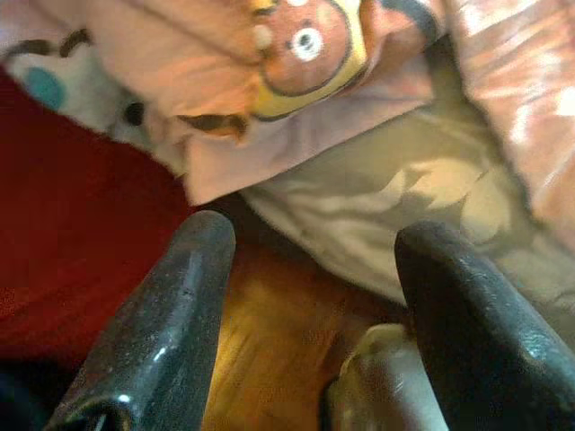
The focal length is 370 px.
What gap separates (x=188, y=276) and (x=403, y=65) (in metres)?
0.19

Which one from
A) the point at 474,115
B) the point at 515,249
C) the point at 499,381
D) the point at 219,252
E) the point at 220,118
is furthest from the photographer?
the point at 515,249

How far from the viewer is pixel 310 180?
0.28 meters

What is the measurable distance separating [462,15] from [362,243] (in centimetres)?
19.1

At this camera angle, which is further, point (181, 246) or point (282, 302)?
point (282, 302)

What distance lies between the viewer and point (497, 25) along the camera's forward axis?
0.19 metres

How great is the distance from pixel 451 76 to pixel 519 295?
18.6 cm

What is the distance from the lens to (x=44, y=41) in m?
0.22

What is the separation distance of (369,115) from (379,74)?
3.8 cm

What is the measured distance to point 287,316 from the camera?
0.80m

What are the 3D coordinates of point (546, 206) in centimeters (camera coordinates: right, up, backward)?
(15.3, 0.7, -21.4)

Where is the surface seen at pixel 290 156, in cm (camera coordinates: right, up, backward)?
(0.1, 4.1, -24.4)

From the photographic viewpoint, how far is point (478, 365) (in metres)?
0.06

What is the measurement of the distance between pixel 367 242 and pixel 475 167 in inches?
4.53

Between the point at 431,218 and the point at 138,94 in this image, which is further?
the point at 431,218

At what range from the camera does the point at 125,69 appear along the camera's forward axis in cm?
20.6

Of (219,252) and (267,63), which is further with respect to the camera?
(267,63)

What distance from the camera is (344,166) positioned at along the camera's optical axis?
258mm

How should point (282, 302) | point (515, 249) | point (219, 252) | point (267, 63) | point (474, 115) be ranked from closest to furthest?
point (219, 252)
point (267, 63)
point (474, 115)
point (515, 249)
point (282, 302)

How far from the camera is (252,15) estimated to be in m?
0.15

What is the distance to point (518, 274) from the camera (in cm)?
26.9

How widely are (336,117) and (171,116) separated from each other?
3.88 inches

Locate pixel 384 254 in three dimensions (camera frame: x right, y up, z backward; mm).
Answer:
(85, -33, -324)
